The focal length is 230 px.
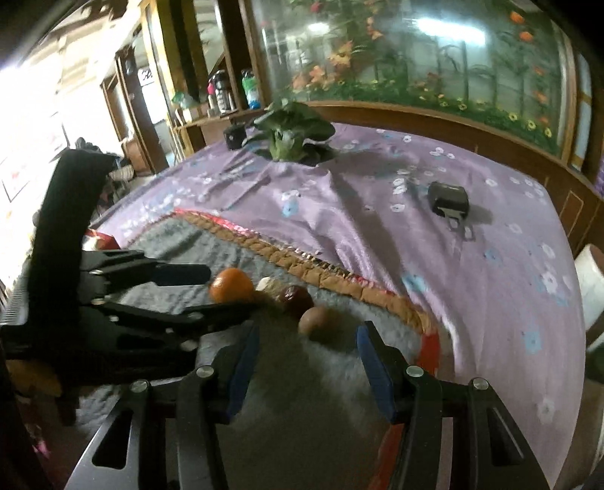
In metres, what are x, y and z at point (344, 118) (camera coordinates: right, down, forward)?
(0.219, -0.815, 1.063)

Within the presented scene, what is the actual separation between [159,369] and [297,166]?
1.077ft

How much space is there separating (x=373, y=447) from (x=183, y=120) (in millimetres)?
2347

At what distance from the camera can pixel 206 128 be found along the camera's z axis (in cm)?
144.6

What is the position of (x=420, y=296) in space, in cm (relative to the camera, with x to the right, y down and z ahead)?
(9.2, 2.3, 16.8)

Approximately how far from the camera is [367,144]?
1.363 feet

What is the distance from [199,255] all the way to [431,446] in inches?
9.84

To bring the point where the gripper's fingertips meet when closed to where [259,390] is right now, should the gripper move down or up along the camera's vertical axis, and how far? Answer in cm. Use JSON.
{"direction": "down", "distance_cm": 4.3}

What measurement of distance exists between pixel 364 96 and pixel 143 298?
51.29 inches

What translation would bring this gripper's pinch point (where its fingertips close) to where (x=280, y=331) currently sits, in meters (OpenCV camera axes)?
(-0.018, 0.009, 0.034)

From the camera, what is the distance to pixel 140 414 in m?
0.048

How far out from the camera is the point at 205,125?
1440 mm

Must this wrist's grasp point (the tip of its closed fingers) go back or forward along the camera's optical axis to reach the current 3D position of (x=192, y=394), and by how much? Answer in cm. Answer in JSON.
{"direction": "back", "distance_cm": 6.8}

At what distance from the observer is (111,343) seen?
7.2 centimetres

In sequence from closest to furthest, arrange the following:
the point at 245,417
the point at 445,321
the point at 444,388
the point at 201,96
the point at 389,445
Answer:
the point at 444,388, the point at 389,445, the point at 245,417, the point at 445,321, the point at 201,96

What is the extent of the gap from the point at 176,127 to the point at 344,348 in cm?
233.3

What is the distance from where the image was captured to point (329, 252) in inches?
8.27

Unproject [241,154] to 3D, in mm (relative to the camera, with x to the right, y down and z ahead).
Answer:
(-144, -260, 473)

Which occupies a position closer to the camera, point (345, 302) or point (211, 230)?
point (345, 302)

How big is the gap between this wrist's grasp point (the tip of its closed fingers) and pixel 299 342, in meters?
0.030

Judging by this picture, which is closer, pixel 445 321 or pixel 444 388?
pixel 444 388

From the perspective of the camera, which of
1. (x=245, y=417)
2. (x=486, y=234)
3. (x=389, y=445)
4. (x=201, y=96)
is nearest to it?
(x=389, y=445)

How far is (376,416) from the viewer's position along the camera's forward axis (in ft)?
0.364

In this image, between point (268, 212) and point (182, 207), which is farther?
point (182, 207)

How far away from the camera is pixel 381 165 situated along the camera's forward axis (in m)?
0.339

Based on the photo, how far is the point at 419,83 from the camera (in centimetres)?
76.8

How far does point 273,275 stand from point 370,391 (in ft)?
0.397
